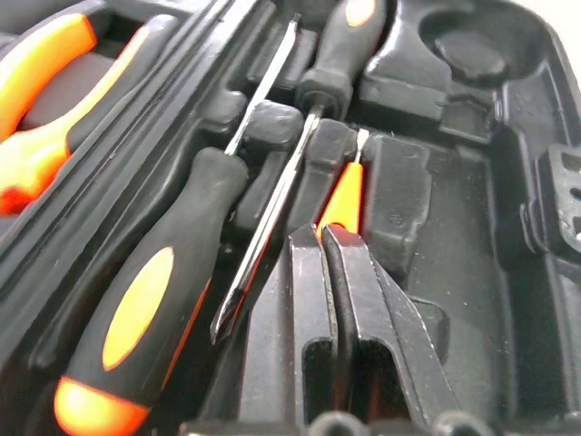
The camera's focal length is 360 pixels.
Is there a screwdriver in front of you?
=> Yes, there is a screwdriver in view.
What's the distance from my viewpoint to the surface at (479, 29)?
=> 17.7 centimetres
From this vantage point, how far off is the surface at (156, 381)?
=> 8.4 centimetres
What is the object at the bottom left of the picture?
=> A black-and-orange screwdriver handle
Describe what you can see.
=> Your dark gripper jaws are over a black molded tool case holding black-and-orange screwdrivers, a small orange tool with a thin metal tip, and a pair of orange-and-black handles at the upper left.
